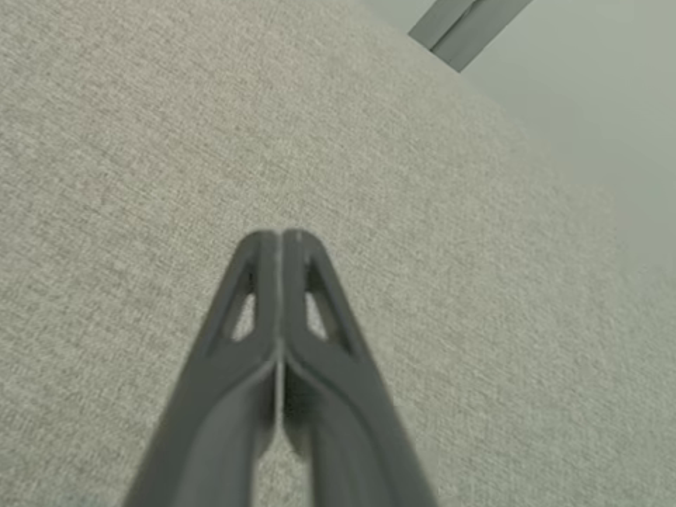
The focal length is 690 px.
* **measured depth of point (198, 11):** 28 cm.
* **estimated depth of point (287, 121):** 27 cm.
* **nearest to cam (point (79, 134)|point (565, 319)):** Point (79, 134).
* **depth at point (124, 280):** 19 cm.
